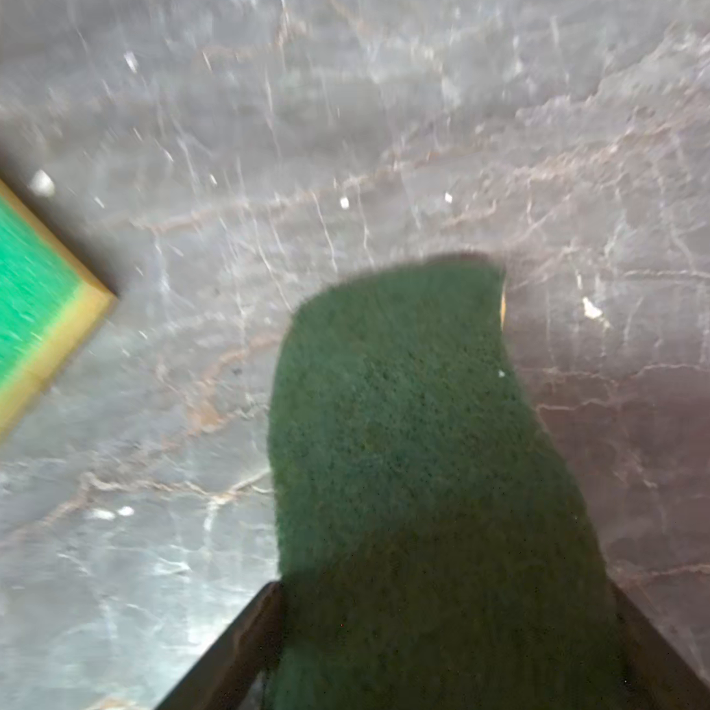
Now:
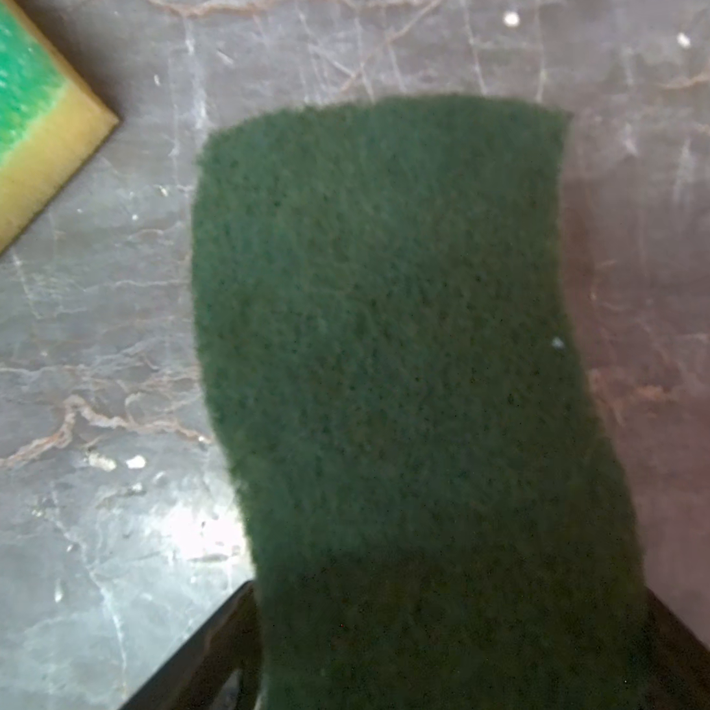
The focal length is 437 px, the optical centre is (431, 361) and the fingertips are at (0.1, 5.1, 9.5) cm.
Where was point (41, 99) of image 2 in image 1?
[69, 295]
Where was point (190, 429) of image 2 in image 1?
[160, 484]
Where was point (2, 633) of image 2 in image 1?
[36, 646]
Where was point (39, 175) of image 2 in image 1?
[69, 336]
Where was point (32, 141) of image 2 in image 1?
[65, 318]
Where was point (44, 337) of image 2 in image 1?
[70, 436]
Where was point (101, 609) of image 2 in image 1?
[102, 619]
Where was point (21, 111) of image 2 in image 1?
[58, 304]
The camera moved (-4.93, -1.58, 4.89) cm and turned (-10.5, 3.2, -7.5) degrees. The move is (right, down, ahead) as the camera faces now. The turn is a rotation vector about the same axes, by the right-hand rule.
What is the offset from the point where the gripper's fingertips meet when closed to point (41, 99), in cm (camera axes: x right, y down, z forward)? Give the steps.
Same point in image 1: (69, 295)
Lens distortion: small, but non-square pixels can throw off triangulation
Depth by eye ≈ 8.2 cm
Right of the camera ≈ -7.3 cm
Down from the camera ≈ -4.6 cm
Offset = (right, down, depth) − fingertips = (-7.3, -4.6, 8.2) − (0.1, 5.1, 9.5) = (-7.4, -9.7, -1.3) cm
Between the fingers? no
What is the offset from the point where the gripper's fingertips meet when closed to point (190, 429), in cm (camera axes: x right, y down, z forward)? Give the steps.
Same point in image 1: (160, 484)
Lens distortion: small
Without the rotation = (160, 484) rotated by (10.5, -3.2, 7.5) degrees = (124, 366)
Disparity in x = 124 − 190 = -66 px
Pixels from centre = 124 − 431 = -307 px
Depth = (focal length × move right − pixels from centre × move ahead) ÷ disparity = (437 × (-4.93) − (-307) × 4.89) ÷ (-66) = (-2154.41 − (-1501.23)) ÷ (-66) = -653.18 ÷ (-66) = 9.9 cm
Right of the camera = (x − centre x) × depth ÷ focal length = (190 − 431) × 9.9 ÷ 437 = -5.5 cm
Down from the camera = (y − centre y) × depth ÷ focal length = (429 − 361) × 9.9 ÷ 437 = 1.5 cm
Offset = (right, down, depth) − fingertips = (-5.5, 1.5, 9.9) − (0.1, 5.1, 9.5) = (-5.6, -3.6, 0.4) cm
Between the fingers? no
